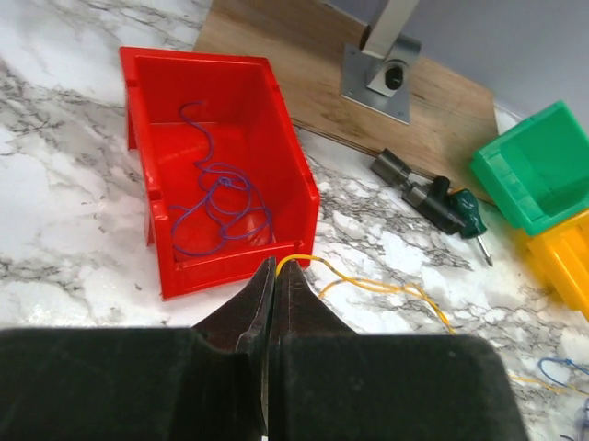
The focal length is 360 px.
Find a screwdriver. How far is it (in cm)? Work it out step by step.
Location: (463, 201)
Opposite edges: (460, 233), (483, 225)
Apparent span = √((483 - 460)² + (233 - 225)²) = 24 px
Real span ≈ 2.7 cm
Depth = focal length × real span / apparent span = 360 × 2.7 / 24 = 40.5 cm
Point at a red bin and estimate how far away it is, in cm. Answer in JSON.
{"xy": [240, 109], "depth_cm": 34.7}
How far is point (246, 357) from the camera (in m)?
0.045
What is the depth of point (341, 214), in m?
0.376
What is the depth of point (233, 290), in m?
0.299
